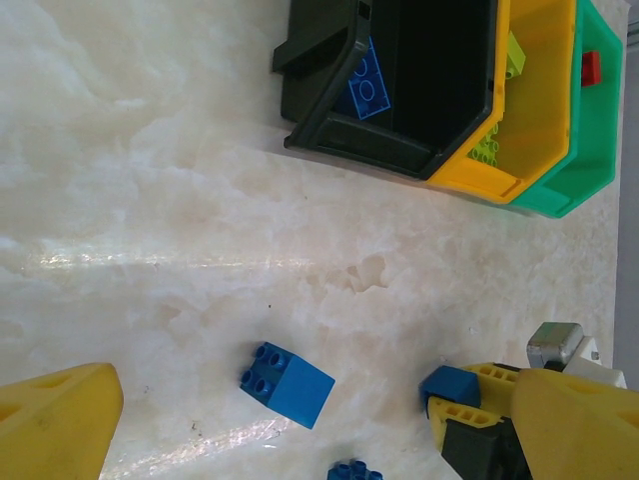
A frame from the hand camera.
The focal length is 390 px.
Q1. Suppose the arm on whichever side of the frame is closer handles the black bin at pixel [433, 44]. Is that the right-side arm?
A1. yes

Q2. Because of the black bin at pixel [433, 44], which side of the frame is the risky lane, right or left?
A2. right

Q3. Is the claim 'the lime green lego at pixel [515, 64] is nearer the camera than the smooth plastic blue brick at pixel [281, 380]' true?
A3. no

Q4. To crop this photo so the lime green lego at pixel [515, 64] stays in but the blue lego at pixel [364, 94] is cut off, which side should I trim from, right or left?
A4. left

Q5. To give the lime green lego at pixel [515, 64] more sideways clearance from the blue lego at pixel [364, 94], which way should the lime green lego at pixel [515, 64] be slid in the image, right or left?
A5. right

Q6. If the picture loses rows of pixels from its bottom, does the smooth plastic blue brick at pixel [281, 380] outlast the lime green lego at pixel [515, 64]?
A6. no

